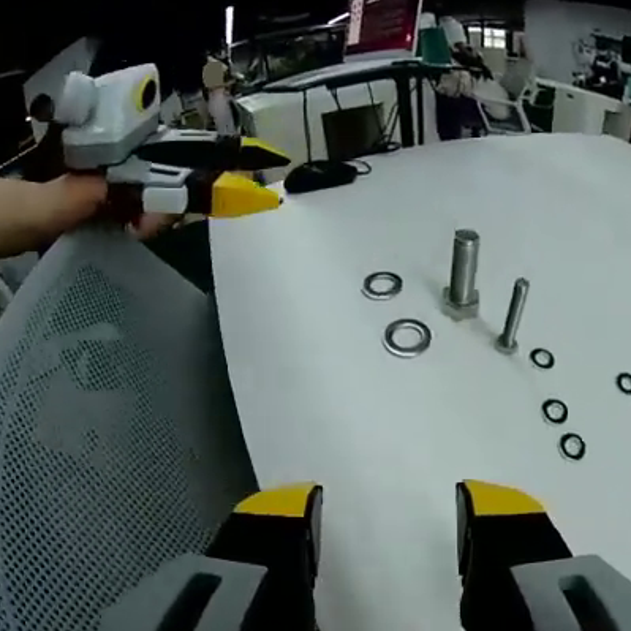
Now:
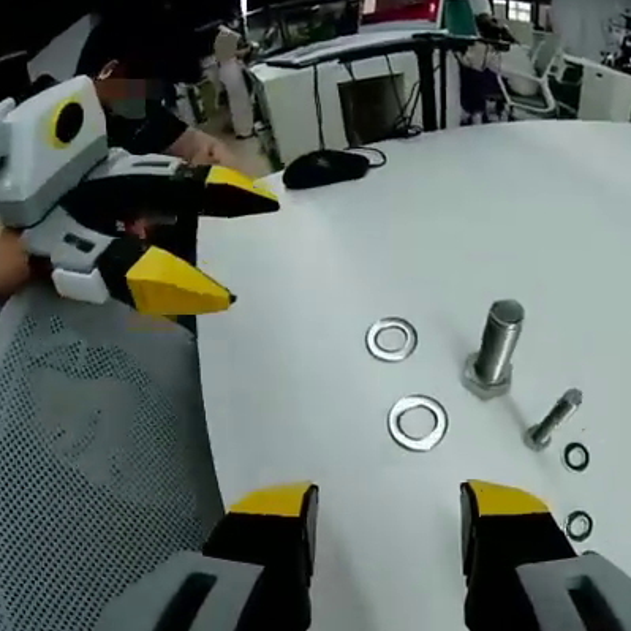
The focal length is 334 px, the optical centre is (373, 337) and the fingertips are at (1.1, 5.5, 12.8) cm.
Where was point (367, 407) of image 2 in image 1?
[363, 334]
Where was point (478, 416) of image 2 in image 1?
[455, 333]
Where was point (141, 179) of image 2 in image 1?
[188, 144]
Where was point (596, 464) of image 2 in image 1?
[562, 365]
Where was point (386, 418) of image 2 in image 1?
[380, 337]
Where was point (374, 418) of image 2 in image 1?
[369, 340]
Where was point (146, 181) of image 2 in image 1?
[192, 145]
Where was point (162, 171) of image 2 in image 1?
[205, 138]
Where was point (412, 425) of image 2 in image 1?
[402, 339]
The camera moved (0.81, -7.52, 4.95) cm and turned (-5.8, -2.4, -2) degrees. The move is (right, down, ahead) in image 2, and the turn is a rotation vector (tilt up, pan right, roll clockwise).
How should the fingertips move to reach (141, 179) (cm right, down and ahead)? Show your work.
In image 1: (188, 144)
Lens distortion: too large to triangulate
Depth ≈ 14.1 cm
Right of the camera ≈ -13.3 cm
Down from the camera ≈ -9.1 cm
Offset = (right, down, depth) − fingertips = (-13.3, -9.1, 14.1) − (1.1, 5.5, 12.8) = (-14.4, -14.6, 1.3) cm
Would the fingertips close on that exact spot? no
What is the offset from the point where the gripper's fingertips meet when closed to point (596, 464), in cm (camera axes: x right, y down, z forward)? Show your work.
In image 1: (562, 365)
Lens distortion: too large to triangulate
Depth ≈ 16.2 cm
Right of the camera ≈ 13.8 cm
Down from the camera ≈ 7.9 cm
Offset = (right, down, depth) − fingertips = (13.8, 7.9, 16.2) − (1.1, 5.5, 12.8) = (12.7, 2.4, 3.4) cm
Would the fingertips close on that exact spot? no
